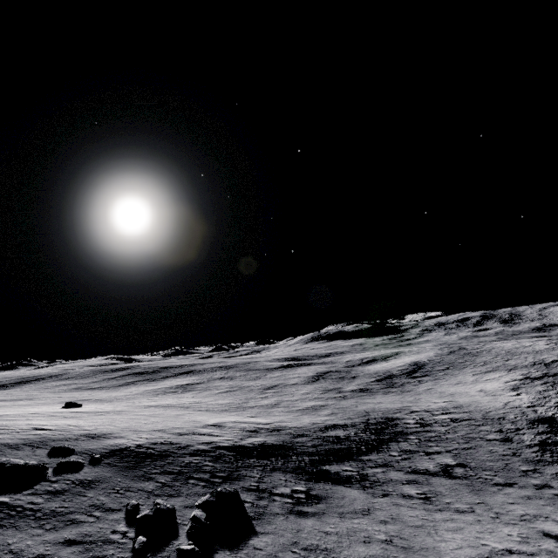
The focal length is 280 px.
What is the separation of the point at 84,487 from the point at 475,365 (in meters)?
58.4

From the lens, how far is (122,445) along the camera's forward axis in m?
16.5

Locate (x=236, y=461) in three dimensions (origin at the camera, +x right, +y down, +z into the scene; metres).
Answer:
(-2.52, 10.89, 16.64)

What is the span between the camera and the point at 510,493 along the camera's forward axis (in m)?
14.6

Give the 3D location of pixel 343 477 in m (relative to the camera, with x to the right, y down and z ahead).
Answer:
(3.67, 11.35, 15.97)

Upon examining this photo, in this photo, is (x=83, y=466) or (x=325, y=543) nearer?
(x=325, y=543)

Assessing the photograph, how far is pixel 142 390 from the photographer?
194 feet

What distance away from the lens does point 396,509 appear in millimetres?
13000

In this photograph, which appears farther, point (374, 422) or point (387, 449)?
point (374, 422)

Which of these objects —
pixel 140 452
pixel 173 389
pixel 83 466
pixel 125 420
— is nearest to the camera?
pixel 83 466

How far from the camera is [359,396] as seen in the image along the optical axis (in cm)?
3784

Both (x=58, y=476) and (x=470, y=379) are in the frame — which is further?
(x=470, y=379)

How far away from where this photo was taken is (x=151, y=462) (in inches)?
586

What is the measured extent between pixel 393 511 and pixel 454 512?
298 centimetres

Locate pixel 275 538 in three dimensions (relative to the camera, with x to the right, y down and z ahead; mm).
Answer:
(-143, 9449, 10164)

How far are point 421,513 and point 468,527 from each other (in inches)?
71.2

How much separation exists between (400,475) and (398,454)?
3.20 meters

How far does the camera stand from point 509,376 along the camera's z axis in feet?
136

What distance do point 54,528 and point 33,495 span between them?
8.67 ft

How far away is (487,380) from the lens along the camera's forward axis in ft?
134

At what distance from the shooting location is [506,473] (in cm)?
1661

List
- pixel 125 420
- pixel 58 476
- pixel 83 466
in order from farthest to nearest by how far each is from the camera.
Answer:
1. pixel 125 420
2. pixel 83 466
3. pixel 58 476

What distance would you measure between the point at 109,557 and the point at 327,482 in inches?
424
